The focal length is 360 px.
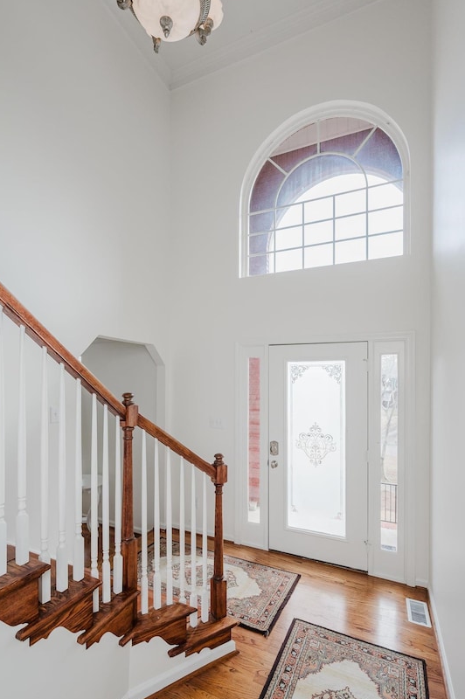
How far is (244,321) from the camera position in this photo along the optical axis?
3.55 meters

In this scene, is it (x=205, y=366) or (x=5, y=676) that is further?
(x=205, y=366)

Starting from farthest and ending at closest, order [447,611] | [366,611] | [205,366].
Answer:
[205,366] > [366,611] > [447,611]

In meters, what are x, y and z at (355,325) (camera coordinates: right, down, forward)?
(1.04, -0.19, 3.08)

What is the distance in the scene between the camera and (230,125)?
3790 mm

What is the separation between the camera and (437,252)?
2.46 metres

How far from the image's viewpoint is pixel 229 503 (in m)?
3.46

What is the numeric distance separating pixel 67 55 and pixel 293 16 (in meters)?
2.04

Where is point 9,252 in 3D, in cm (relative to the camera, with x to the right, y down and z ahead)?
(-144, -61, 233)

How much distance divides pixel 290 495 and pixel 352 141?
3.27 m

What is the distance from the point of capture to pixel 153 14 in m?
1.69

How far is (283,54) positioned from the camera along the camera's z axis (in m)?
3.57

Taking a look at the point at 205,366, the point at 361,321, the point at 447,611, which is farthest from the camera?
the point at 205,366

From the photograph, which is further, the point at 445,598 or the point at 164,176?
the point at 164,176

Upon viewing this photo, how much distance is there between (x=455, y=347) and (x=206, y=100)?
363 centimetres

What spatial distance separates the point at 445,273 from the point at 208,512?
2975mm

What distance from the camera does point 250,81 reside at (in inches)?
146

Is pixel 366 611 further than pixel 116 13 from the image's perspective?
No

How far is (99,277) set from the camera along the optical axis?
3.02 meters

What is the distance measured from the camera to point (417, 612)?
2406 millimetres

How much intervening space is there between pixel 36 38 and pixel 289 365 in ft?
10.0

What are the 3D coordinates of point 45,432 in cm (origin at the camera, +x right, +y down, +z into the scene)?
(-71, 32, 133)

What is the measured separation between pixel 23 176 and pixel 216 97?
2.36 metres
